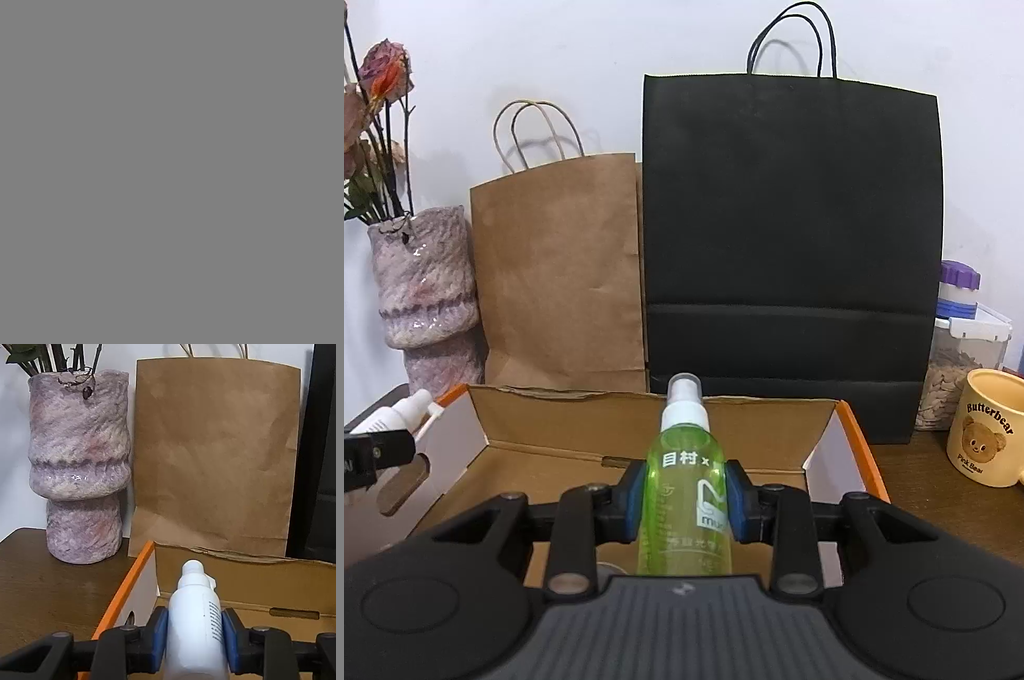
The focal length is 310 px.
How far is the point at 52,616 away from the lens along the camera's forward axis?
11.84 inches

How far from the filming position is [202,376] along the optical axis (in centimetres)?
34.7

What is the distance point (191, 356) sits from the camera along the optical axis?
37.9 centimetres

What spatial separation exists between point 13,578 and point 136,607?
20.1 cm

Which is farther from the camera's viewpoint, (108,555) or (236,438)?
(108,555)

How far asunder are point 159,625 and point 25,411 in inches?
18.11

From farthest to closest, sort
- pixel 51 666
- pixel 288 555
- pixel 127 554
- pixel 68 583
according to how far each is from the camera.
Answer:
1. pixel 127 554
2. pixel 288 555
3. pixel 68 583
4. pixel 51 666

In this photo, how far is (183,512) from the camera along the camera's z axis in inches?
15.56

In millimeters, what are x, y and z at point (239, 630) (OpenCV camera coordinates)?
(27, 45, 110)

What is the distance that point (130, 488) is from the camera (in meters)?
0.45

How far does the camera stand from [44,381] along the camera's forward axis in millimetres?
300

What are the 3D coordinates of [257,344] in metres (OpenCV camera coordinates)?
(0.114, -0.230, 0.364)

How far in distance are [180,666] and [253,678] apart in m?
0.17

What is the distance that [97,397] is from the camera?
0.32 meters

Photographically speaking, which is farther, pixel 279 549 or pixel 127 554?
pixel 127 554

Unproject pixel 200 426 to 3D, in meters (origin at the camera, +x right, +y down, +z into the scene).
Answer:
(0.038, -0.103, 0.361)

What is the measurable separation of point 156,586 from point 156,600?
17mm

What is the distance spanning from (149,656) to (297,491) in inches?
13.37

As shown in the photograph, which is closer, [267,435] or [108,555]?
[267,435]

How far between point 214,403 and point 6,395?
0.35 m

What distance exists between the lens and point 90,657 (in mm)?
90

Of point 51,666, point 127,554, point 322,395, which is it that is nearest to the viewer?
point 51,666

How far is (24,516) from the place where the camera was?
52.3 centimetres
